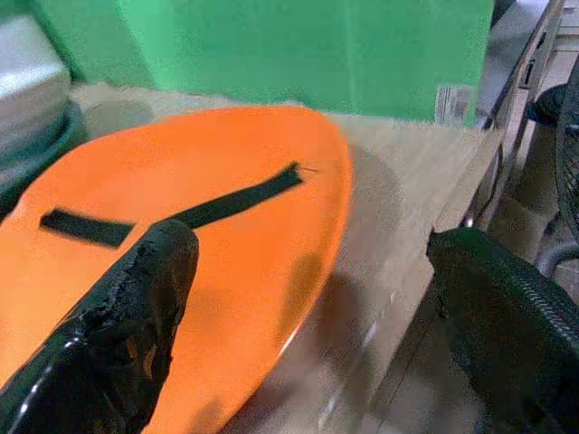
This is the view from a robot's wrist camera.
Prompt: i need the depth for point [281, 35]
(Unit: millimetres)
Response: 265 millimetres

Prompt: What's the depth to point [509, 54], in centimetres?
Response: 30 centimetres

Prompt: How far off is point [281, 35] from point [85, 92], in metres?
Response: 0.31 metres

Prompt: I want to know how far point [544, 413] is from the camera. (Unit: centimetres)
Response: 6 centimetres

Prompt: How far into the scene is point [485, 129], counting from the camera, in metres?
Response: 0.22 metres

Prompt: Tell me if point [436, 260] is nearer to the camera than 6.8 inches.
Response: yep

